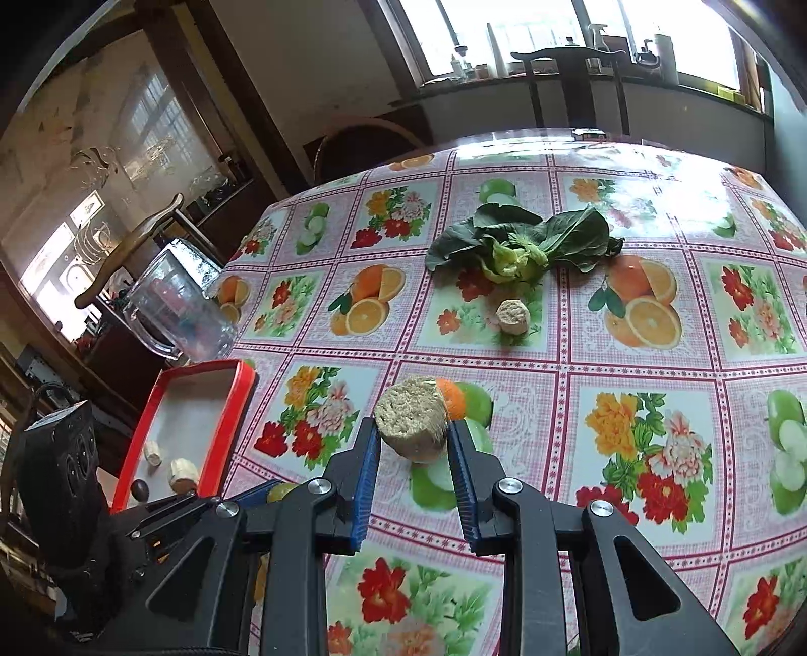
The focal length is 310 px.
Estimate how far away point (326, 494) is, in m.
0.073
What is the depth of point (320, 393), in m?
0.249
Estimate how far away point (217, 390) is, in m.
0.297
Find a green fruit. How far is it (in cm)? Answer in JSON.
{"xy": [497, 185], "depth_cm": 30.3}
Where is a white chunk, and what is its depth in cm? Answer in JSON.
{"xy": [514, 315], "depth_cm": 20.6}
